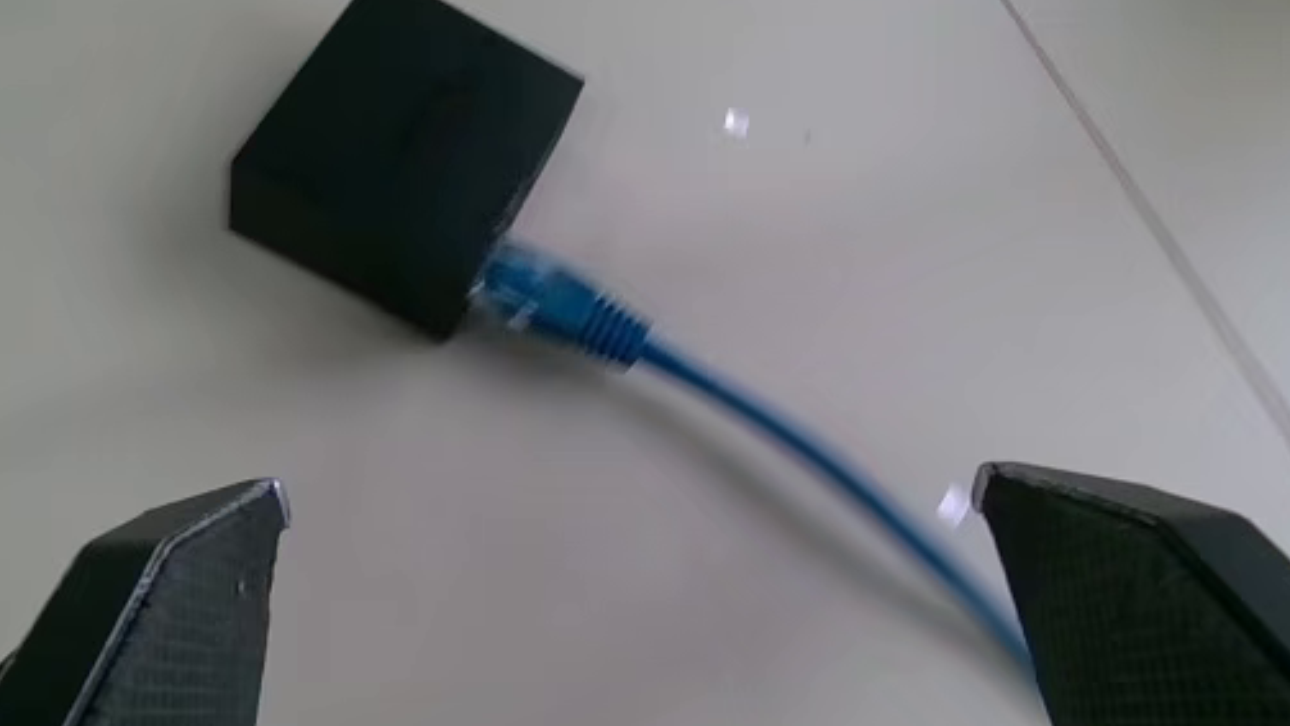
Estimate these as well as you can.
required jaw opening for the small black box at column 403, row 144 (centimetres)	4.8
